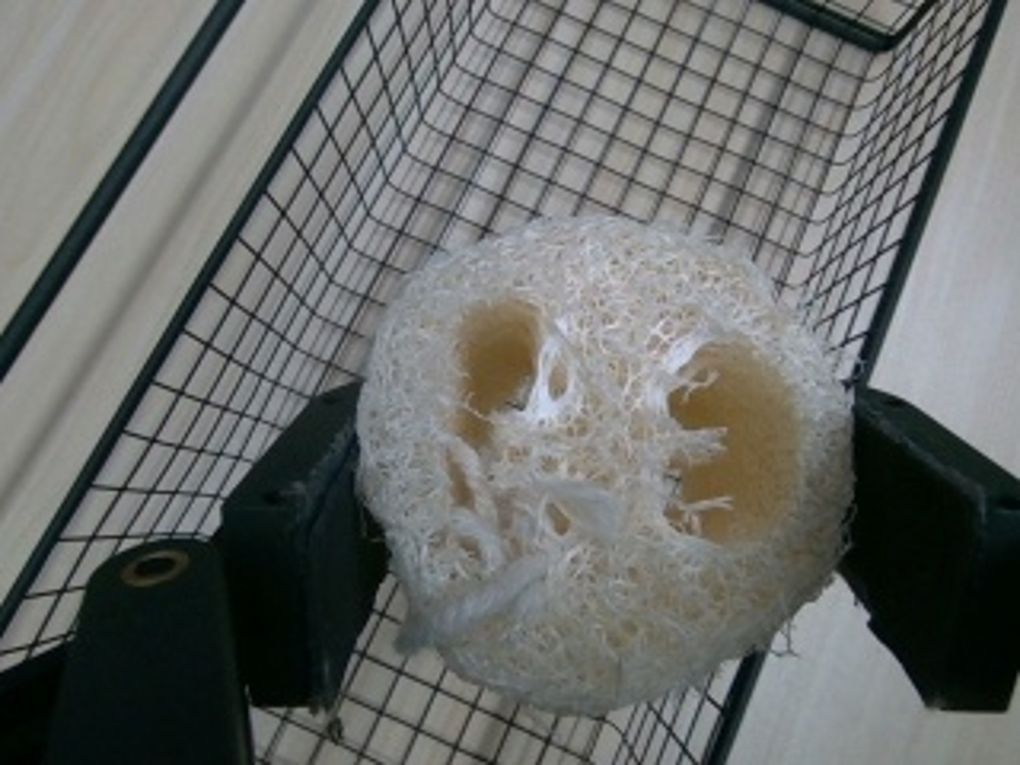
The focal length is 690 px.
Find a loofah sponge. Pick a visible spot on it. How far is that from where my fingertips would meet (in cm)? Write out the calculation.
Where the fingertips would meet: at (601, 428), depth ≈ 11.4 cm
Loofah sponge: at (604, 412), depth ≈ 8.1 cm
Ahead = object depth - fingertip depth = 8.1 - 11.4 = -3.3 cm
Right of the fingertips ≈ -0.2 cm
Down from the fingertips ≈ -0.4 cm
Distance = √(ahead² + right² + down²) = √((-3.3)² + (-0.2)² + (-0.4)²) = 3.3 cm
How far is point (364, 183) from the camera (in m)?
0.242
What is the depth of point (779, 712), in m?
0.219
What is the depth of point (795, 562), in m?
0.080
